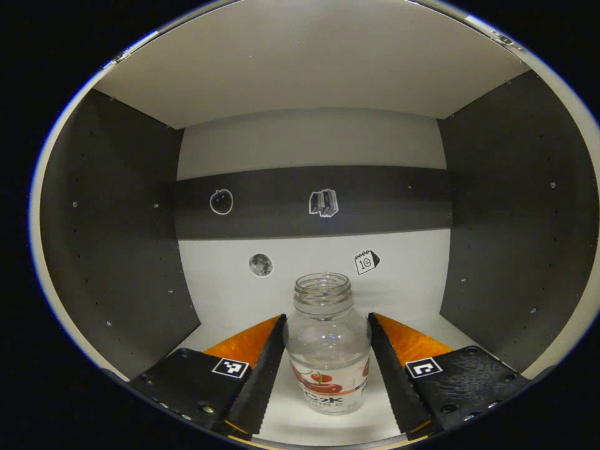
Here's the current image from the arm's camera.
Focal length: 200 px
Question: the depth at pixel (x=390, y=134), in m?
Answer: Around 0.258 m.

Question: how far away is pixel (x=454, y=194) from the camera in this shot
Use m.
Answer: Around 0.248 m.

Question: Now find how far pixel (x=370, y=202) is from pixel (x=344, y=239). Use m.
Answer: Around 0.070 m.

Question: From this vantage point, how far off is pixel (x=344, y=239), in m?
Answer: Around 0.269 m.

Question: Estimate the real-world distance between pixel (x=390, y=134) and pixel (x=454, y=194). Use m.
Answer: Around 0.153 m.

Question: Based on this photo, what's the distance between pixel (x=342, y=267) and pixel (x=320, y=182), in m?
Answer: Around 0.138 m.

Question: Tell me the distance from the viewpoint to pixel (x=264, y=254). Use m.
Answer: Around 0.275 m.

